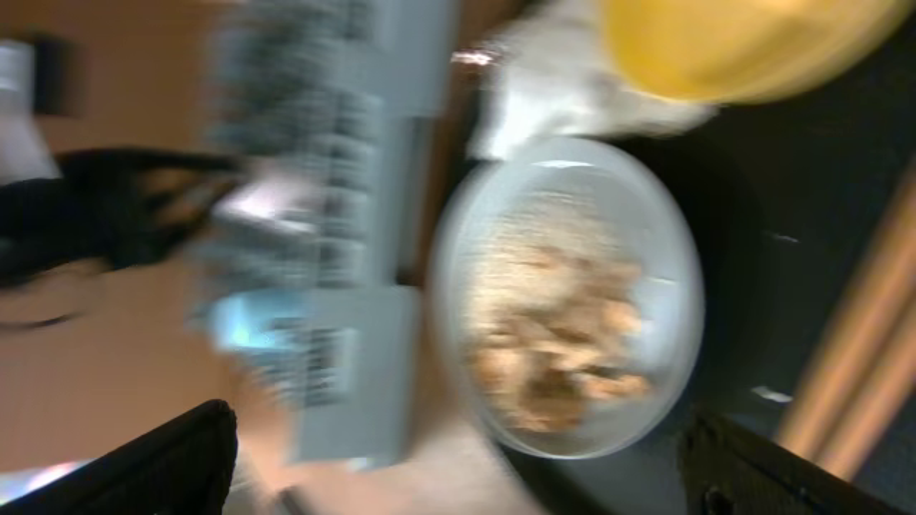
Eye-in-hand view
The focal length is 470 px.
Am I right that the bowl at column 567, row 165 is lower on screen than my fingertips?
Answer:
No.
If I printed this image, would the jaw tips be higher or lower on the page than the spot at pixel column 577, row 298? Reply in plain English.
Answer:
The jaw tips are lower in the image.
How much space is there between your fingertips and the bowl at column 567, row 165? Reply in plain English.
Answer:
Straight-line range from the fingertips to the bowl at column 567, row 165: 22.0 centimetres.
